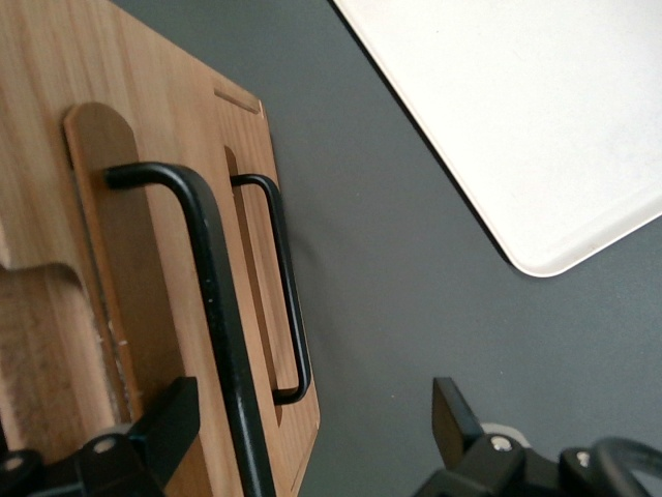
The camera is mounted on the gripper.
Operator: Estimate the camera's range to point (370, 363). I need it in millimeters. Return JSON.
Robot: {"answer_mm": 424}
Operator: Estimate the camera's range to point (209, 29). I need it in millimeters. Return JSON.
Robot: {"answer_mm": 387}
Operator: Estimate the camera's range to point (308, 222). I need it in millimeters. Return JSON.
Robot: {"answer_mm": 407}
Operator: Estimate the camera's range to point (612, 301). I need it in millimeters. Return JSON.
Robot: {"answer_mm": 376}
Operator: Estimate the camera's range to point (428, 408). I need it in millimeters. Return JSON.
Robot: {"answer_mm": 422}
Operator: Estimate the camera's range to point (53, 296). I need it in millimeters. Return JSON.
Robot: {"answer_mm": 117}
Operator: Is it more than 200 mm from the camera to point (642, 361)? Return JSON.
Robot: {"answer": true}
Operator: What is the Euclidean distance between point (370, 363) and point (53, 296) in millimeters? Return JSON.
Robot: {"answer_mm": 347}
